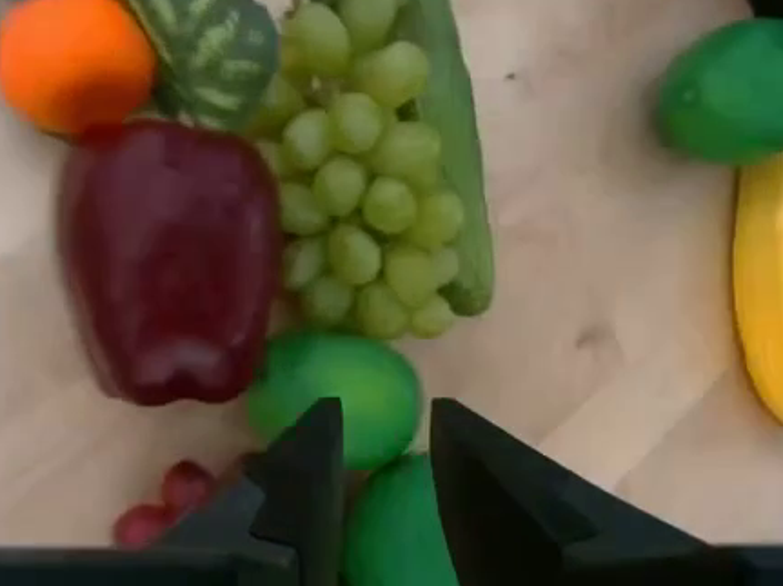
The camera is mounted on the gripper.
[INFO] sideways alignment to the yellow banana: Right: 22.5 cm.
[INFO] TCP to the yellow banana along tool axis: 21.0 cm.
